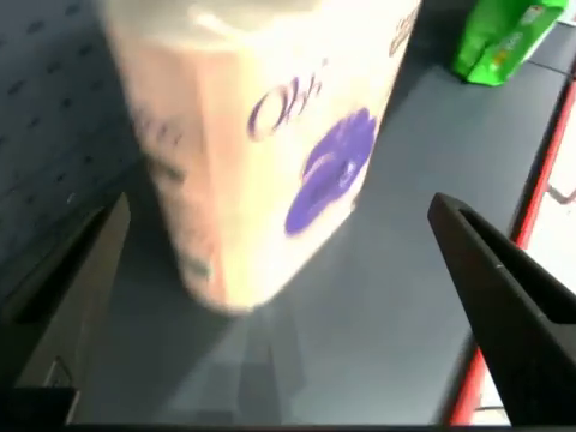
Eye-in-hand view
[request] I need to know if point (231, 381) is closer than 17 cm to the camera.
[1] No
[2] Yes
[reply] 1
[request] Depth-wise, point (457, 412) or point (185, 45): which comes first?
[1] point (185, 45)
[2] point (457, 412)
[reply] 1
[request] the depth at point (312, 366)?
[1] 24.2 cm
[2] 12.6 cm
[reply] 1
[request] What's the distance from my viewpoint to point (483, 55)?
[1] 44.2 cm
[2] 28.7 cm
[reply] 1
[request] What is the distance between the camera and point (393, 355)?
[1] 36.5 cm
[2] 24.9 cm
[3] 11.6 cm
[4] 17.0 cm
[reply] 2
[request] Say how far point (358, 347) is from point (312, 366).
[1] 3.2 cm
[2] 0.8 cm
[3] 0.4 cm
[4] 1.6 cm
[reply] 1
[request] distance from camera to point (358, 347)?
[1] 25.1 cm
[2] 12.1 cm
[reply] 1
